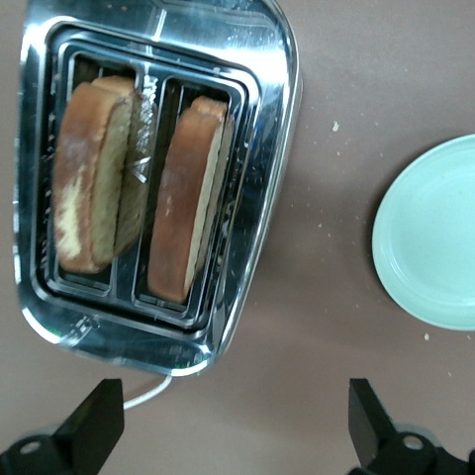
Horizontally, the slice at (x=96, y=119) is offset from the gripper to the left.
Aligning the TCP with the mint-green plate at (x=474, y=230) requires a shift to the right.
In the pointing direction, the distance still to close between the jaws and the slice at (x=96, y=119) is 0.019 m.
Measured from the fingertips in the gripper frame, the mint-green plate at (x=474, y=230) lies 0.224 m right, 0.055 m up and 0.225 m forward.
